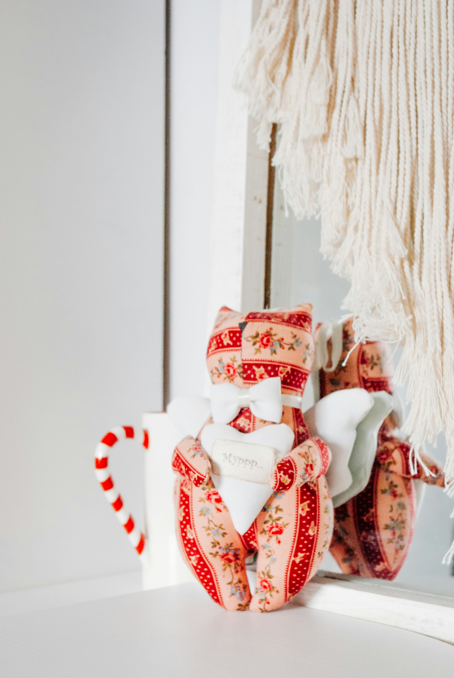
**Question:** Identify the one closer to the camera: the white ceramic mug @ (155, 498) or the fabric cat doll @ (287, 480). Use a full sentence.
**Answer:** Looking at the white ceramic mug @ (155, 498) and the fabric cat doll @ (287, 480), the camera sits closer to the fabric cat doll.

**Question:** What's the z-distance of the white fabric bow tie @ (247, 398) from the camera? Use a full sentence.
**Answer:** The depth at the white fabric bow tie @ (247, 398) is 40.9 centimeters.

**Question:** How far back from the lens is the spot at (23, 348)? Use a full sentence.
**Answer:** The camera sees the spot at (23, 348) at a depth of 52.8 centimeters.

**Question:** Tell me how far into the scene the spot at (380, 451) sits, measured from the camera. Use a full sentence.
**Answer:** From where the picture was taken, the spot at (380, 451) is about 44.9 centimeters away.

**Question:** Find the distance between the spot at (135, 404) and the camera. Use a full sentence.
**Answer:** The distance from the camera to the spot at (135, 404) comes out to 60.6 centimeters.

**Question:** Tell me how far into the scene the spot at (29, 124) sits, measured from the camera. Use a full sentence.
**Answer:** The estimated depth of the spot at (29, 124) from the camera is 53.4 centimeters.

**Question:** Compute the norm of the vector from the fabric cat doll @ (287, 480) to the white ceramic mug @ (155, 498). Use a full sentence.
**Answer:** From the fabric cat doll @ (287, 480) to the white ceramic mug @ (155, 498) it is 13.1 centimeters.

